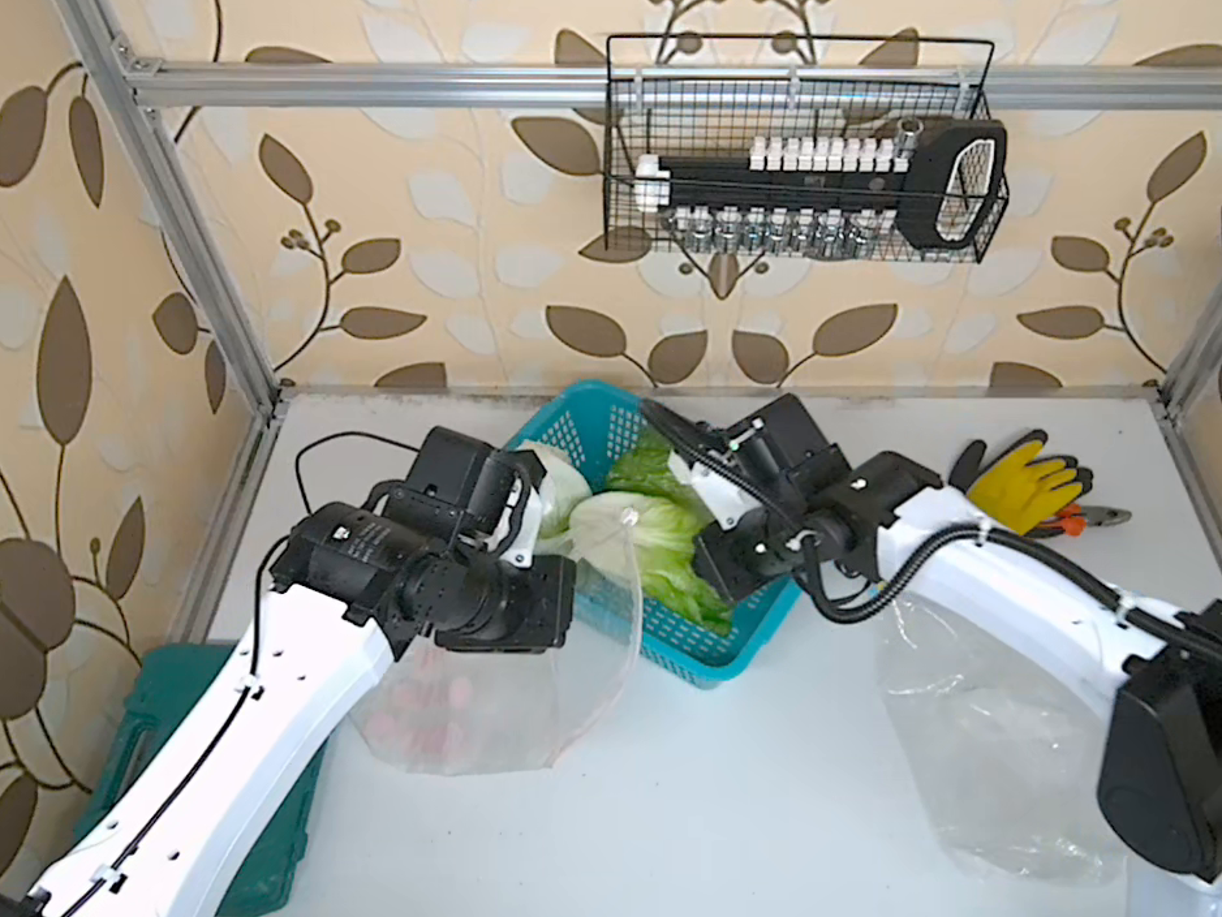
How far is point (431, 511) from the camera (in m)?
0.572
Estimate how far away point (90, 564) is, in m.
0.926
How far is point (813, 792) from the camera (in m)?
0.905
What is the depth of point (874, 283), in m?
1.143
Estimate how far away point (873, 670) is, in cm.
98.2
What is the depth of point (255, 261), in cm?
113.1
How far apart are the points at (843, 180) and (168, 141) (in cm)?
70.4
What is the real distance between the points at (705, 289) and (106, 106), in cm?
64.7
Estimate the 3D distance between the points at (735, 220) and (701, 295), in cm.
27.1
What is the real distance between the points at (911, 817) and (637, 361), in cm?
63.8
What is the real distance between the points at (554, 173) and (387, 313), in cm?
29.0
